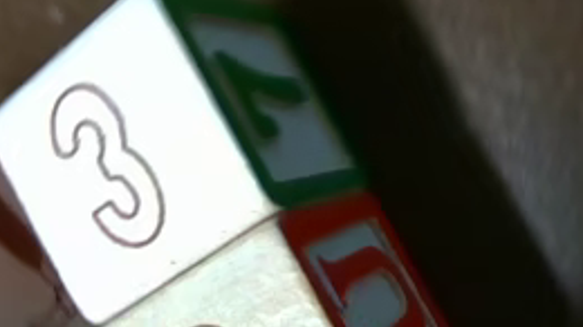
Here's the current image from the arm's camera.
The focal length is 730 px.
* **depth to the surface at 104,144:** 0.084 m.
* **the surface at 572,323 depth from viewpoint:** 0.091 m.
* **the surface at 384,124 distance from viewpoint:** 0.101 m.
* **real distance the surface at 572,323 to the surface at 167,227:** 0.053 m.
* **the surface at 447,48 depth estimate:** 0.097 m.
* **depth at the surface at 167,227:** 0.082 m.
